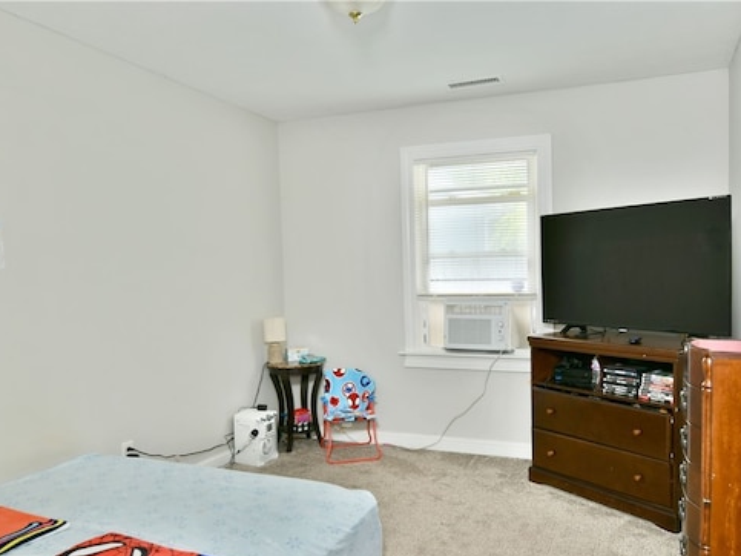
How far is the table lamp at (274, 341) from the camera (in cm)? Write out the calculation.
Opposite edges: (273, 317), (277, 364)
True size ≈ 34.6 cm
Apparent size = √((277 - 273)² + (364 - 317)²) = 47 px
Focal length ≈ 600 px
Depth = focal length · true size / apparent size = 600 · 34.6 / 47 = 441.7 cm
